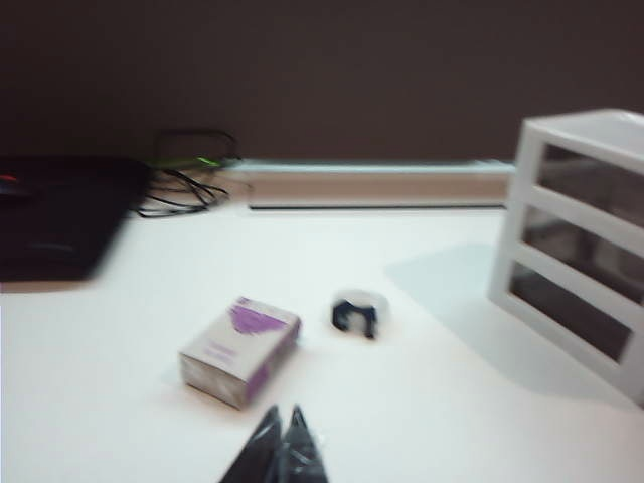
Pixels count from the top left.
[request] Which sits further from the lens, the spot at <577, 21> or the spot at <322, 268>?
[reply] The spot at <577, 21>
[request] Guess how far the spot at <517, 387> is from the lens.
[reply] 32.2 cm
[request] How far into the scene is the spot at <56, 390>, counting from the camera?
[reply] 30.2 cm
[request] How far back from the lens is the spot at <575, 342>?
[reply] 35.3 cm
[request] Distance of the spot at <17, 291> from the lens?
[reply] 39.5 cm
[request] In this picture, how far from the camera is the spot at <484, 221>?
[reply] 56.0 cm
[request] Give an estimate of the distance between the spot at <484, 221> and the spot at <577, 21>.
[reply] 31.0 cm
